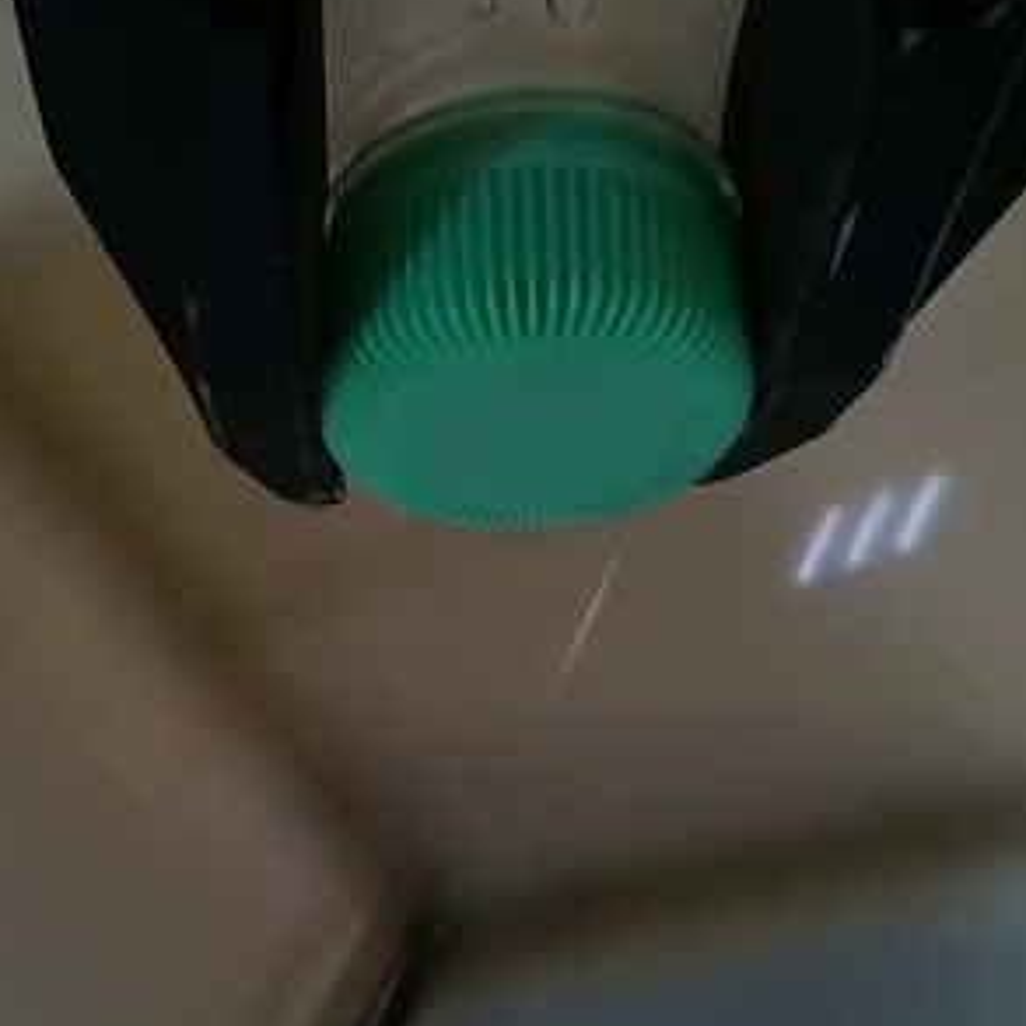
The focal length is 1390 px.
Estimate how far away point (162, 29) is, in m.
0.06
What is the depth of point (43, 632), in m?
0.84
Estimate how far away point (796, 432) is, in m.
0.09
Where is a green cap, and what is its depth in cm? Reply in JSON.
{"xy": [537, 330], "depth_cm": 8.0}
